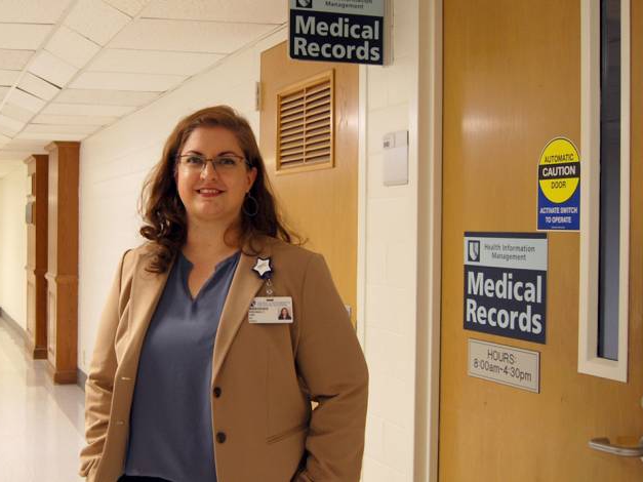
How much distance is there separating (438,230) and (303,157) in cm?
103

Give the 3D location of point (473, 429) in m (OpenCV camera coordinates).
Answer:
(0.48, 0.59, 2.44)

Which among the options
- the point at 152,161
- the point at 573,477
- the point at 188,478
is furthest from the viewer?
the point at 152,161

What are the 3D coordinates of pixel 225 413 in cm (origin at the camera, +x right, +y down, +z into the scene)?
(-21, 37, 168)

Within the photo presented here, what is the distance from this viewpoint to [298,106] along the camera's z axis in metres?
3.50

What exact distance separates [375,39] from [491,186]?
75 cm

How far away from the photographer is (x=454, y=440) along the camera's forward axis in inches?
100.0

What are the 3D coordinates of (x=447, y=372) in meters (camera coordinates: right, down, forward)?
(0.42, 0.44, 2.58)

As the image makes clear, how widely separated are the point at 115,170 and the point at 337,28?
4.49 metres

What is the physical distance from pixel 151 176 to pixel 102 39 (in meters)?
1.99

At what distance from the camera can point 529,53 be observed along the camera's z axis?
222 cm

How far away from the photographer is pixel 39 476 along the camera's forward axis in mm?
5122

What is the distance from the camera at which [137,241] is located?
599 centimetres

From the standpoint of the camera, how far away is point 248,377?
5.61 feet

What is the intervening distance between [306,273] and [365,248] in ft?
3.86

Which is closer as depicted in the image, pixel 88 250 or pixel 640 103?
pixel 640 103

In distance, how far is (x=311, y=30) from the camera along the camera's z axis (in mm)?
2598

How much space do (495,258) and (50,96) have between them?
401 centimetres

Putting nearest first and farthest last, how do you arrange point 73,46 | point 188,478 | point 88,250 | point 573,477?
1. point 188,478
2. point 573,477
3. point 73,46
4. point 88,250

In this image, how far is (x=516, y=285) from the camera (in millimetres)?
2271

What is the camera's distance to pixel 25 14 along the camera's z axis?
3479 mm

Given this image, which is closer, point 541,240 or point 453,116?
point 541,240

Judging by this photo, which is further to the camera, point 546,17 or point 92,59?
point 92,59
